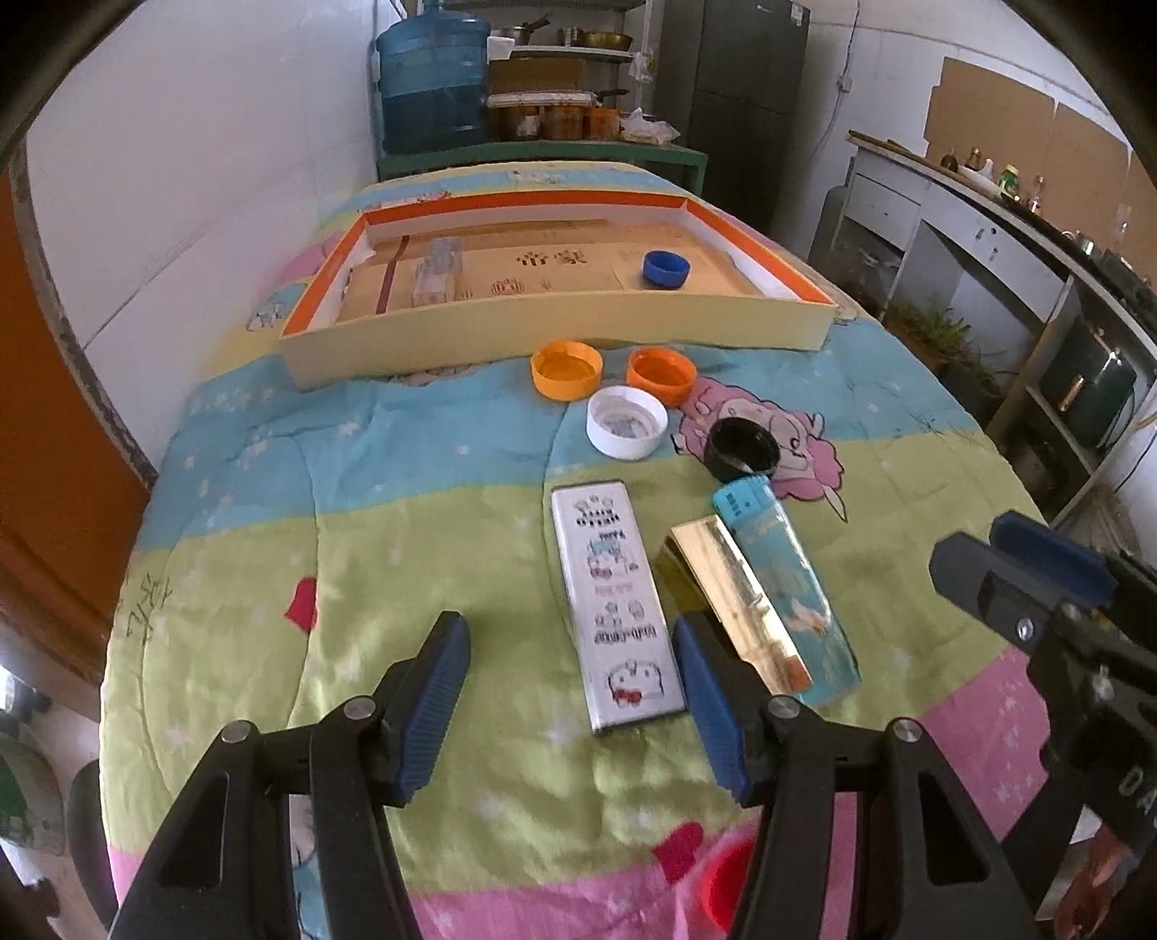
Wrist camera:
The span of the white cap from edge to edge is 3.1 cm.
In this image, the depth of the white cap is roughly 17.2 cm.
